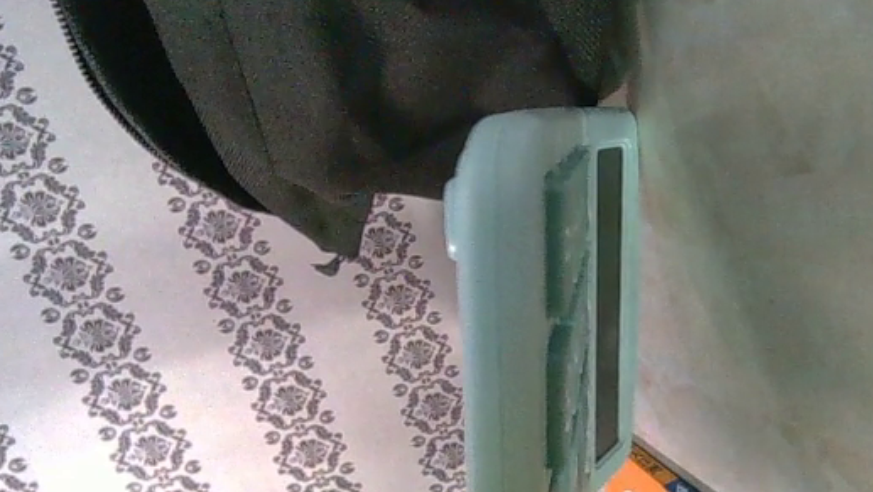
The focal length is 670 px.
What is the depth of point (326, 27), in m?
0.152
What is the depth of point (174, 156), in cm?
17.6
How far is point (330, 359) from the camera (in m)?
0.656
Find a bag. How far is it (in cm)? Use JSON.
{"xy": [306, 44], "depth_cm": 15.4}
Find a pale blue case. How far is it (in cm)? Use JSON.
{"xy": [520, 203], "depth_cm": 7.8}
